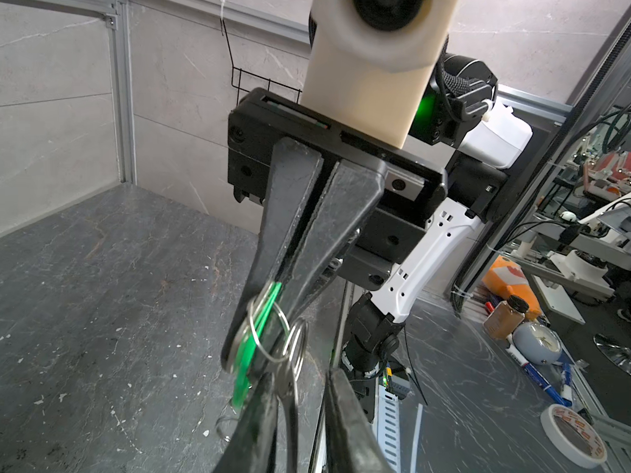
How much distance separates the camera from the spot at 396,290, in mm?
464
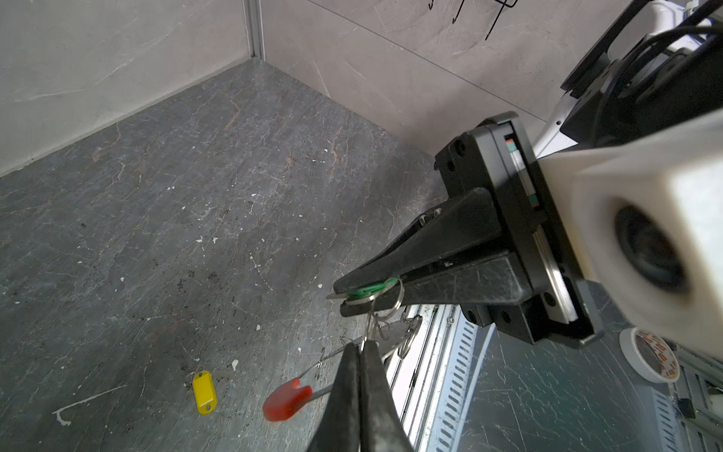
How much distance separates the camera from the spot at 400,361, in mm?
403
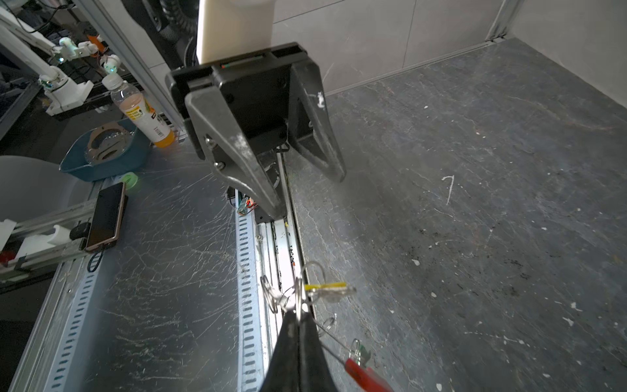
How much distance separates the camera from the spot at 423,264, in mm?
380
